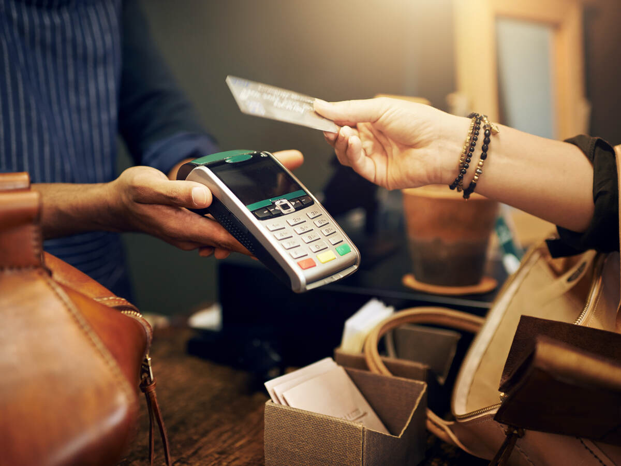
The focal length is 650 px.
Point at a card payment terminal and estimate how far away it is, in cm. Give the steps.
Location: (274, 217)
Opposite edges: (203, 156), (345, 276)
Span in pixels = √((345 − 203)² + (276 − 156)²) = 186 px
Real span ≈ 14.3 cm
Distance = focal length × real span / span in pixels = 650 × 14.3 / 186 = 50.0 cm
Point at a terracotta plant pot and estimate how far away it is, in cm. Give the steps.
Location: (448, 235)
Opposite edges: (434, 186), (460, 286)
Span in pixels = √((460 − 434)² + (286 − 186)²) = 103 px
Real span ≈ 11.7 cm
Distance = focal length × real span / span in pixels = 650 × 11.7 / 103 = 73.8 cm
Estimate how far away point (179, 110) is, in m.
0.84
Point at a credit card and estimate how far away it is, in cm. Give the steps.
Location: (277, 104)
Opposite edges: (227, 83), (338, 127)
Span in pixels = √((338 − 227)² + (127 − 83)²) = 119 px
Real span ≈ 9.6 cm
Distance = focal length × real span / span in pixels = 650 × 9.6 / 119 = 52.4 cm
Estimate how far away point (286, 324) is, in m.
0.79
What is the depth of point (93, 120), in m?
0.81
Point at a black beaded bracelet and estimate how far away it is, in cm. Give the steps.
Location: (483, 155)
Opposite edges: (466, 200), (490, 123)
Span in pixels = √((490 − 466)² + (200 − 123)²) = 81 px
Real span ≈ 6.7 cm
Distance = focal length × real span / span in pixels = 650 × 6.7 / 81 = 53.8 cm
